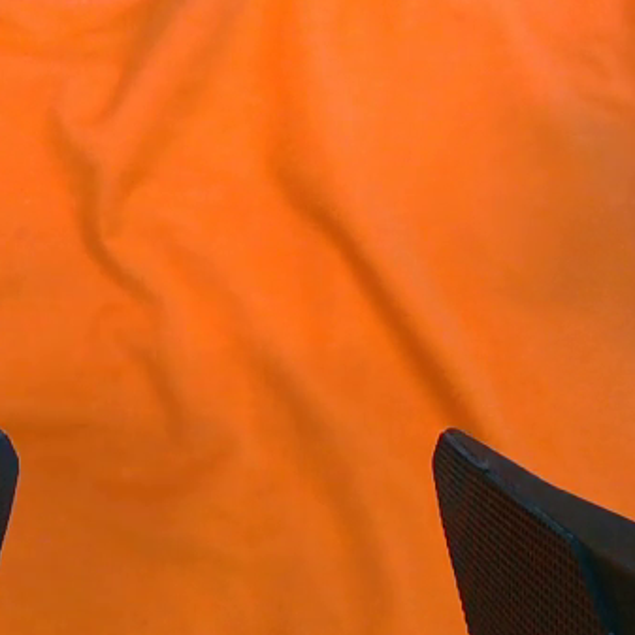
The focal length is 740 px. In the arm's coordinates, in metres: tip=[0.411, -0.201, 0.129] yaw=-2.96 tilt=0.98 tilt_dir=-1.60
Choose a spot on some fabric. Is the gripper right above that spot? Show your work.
Fabric: pixel (223, 196)
Spot straight below the gripper: (137, 432)
Offset right in the image ≈ 0.028 m
Offset up in the image ≈ 0.083 m
Image right, in the arm's axes = (cos(yaw), sin(yaw)) = (cos(-2.96), sin(-2.96)) = (-0.984, -0.181)
Image up, in the arm's axes = (-sin(yaw), cos(yaw)) = (0.181, -0.984)
Move = offset right × image right + offset up × image up = 0.028 × (-0.984, -0.181) + 0.083 × (0.181, -0.984) = (-0.013, -0.087) m
New position = tip + move = (0.411, -0.201) + (-0.013, -0.087) = (0.398, -0.288) m
Distance to move = √((-0.013)² + (-0.087)²) = 0.088 m
Lined up (within 0.02 m)? 0.088 ≥ 0.02, so no
